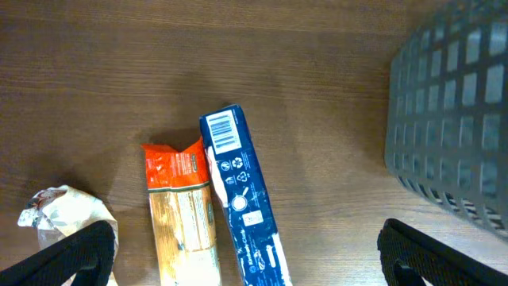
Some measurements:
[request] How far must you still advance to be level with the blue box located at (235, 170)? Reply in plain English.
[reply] The fingertips would come level with the blue box located at (235, 170) after a forward move of 18.2 cm.
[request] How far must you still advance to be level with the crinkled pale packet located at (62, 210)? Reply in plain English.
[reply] The fingertips would come level with the crinkled pale packet located at (62, 210) after a forward move of 16.5 cm.
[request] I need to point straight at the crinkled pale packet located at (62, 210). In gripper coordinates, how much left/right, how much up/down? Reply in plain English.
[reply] The alignment correction needed for the crinkled pale packet located at (62, 210) in the gripper's own frame is 22.8 cm left and 13.2 cm down.
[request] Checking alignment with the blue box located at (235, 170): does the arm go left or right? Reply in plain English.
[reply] In this image, the blue box located at (235, 170) sits on the gripper's left.
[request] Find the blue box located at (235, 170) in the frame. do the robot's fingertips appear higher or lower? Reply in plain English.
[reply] The robot's fingertips are lower in the frame.
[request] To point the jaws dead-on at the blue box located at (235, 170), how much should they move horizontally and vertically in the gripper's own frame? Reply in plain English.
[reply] To line the gripper up with the blue box located at (235, 170) in its own frame, it should move 2.2 cm left and 8.6 cm down.
